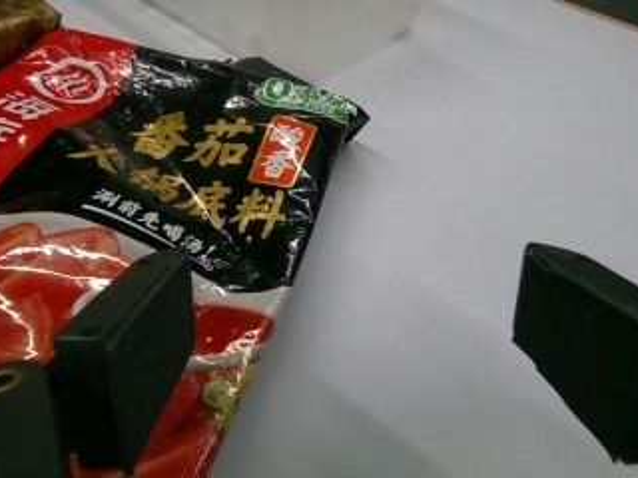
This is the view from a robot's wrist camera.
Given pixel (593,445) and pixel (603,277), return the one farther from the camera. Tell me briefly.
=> Looks like pixel (593,445).
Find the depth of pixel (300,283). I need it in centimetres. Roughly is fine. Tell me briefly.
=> About 16 cm.
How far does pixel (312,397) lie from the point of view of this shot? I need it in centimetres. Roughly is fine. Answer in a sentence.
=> I'd estimate 13 cm.
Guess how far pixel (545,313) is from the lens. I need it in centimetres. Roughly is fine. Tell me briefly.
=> Somewhere near 9 cm.
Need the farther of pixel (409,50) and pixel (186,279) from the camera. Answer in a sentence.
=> Pixel (409,50) sits farther back.
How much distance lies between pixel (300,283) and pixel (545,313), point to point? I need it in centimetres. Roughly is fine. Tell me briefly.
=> Estimated: 9 cm.
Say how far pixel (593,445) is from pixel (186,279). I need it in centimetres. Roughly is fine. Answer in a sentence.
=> It comes to 13 cm.
